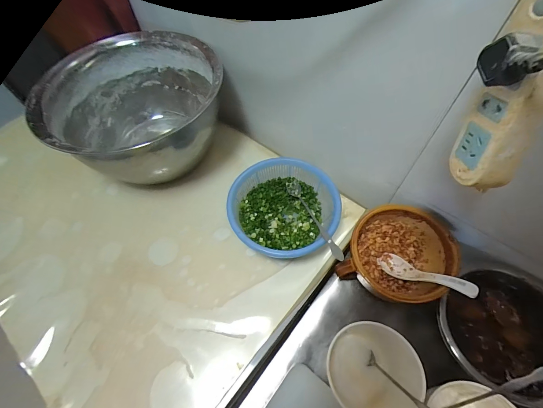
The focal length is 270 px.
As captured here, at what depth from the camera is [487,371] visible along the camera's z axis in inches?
14.77

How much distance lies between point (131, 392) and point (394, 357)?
14.73 inches

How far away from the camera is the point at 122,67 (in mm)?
558

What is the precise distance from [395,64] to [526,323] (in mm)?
439

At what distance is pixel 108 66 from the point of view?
542 millimetres

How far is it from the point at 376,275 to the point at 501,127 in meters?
0.28

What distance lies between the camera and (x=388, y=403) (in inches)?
15.09

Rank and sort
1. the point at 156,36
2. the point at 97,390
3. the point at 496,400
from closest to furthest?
the point at 496,400 → the point at 97,390 → the point at 156,36

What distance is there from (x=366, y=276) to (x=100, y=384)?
1.312 feet

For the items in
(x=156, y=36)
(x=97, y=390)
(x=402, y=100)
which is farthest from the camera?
(x=156, y=36)

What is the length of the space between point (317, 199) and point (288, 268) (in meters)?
0.13

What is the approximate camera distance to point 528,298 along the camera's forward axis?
1.306 ft

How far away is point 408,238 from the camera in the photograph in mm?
466

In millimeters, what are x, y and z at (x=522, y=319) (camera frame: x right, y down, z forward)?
(363, 167, 396)

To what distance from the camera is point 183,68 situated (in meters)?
0.57

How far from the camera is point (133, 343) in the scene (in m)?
0.40

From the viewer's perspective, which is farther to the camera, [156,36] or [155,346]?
[156,36]

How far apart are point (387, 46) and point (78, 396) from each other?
0.69 m

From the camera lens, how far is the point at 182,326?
16.04 inches

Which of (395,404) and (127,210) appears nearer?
(395,404)

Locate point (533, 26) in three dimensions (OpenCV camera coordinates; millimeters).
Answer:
(176, -119, 184)

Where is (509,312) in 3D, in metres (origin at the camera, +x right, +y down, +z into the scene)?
(0.345, 0.157, 0.396)

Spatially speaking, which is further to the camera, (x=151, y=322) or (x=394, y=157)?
(x=394, y=157)
